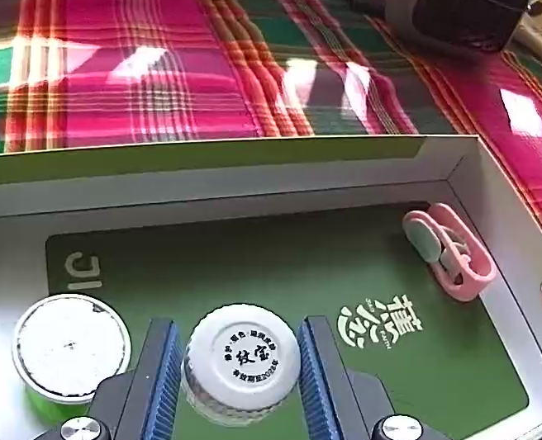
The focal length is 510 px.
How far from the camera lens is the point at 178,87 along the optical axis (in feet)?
0.868

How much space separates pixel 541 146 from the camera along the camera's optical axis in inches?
13.80

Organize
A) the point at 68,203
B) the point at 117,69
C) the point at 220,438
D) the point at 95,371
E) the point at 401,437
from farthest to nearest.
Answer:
the point at 117,69 → the point at 68,203 → the point at 220,438 → the point at 95,371 → the point at 401,437

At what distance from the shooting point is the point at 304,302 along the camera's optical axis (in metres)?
0.203

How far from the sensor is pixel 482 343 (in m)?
0.215

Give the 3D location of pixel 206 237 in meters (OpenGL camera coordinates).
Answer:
(-0.027, -0.007, -0.210)

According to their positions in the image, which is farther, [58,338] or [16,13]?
[16,13]

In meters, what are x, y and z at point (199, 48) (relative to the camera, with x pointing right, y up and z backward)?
(-0.044, 0.107, -0.301)

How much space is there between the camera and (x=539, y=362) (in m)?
0.217

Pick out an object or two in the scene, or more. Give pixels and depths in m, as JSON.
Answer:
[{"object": "green-floored box", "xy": [220, 172], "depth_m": 0.208}, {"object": "white lid", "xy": [69, 349], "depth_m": 0.131}, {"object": "small white-capped bottle", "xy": [240, 370], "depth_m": 0.111}, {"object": "pink clip", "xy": [449, 256], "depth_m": 0.224}]

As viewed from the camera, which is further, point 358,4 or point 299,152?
point 358,4

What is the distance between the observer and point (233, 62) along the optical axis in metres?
0.298

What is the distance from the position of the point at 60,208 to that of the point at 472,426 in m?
0.190

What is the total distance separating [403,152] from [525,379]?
124mm

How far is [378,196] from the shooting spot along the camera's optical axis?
25.1cm

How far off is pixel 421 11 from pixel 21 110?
0.956 feet

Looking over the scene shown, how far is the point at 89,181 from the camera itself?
0.614 ft

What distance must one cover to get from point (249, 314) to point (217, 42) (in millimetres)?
236
